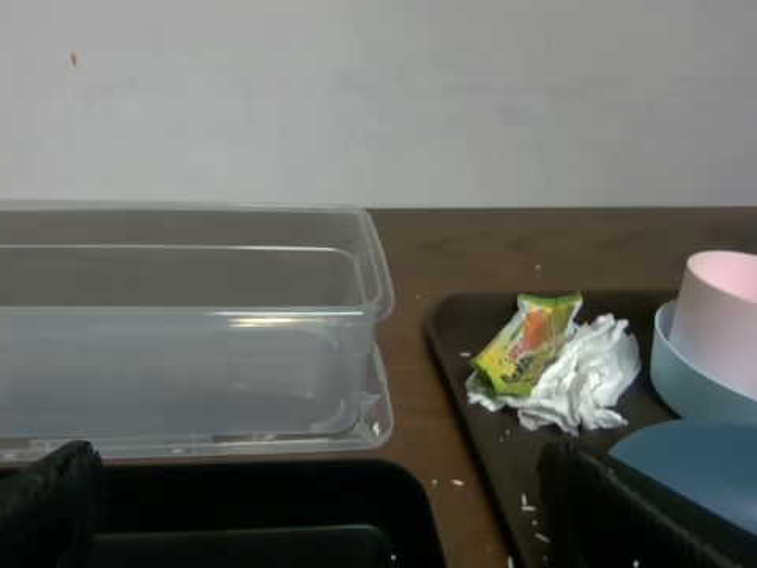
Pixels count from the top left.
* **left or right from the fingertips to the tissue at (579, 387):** Right
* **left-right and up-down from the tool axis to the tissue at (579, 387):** 17cm to the right; 13cm down
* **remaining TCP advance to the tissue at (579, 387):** 19cm
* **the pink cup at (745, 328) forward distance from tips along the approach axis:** 18cm
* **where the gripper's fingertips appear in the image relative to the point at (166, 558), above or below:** Above
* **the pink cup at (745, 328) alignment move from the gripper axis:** 25cm to the right; 8cm down
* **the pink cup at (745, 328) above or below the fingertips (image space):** Above
